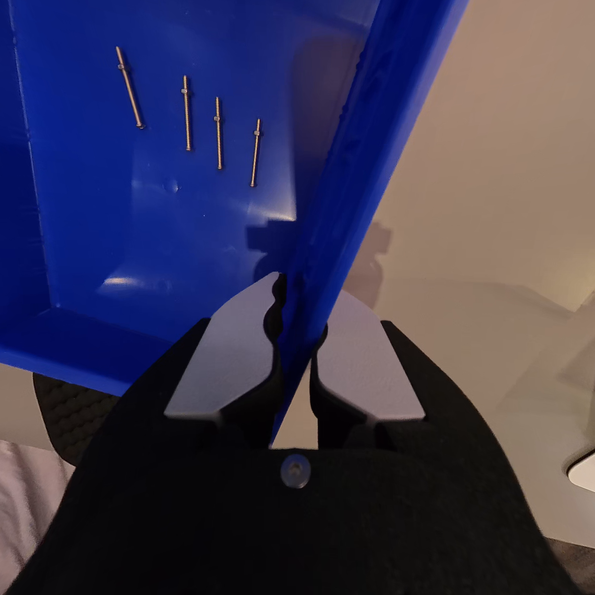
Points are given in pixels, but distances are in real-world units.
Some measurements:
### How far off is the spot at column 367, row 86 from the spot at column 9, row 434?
around 502 mm

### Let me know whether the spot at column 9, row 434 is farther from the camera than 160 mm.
yes

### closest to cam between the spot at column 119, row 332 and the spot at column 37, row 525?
the spot at column 119, row 332

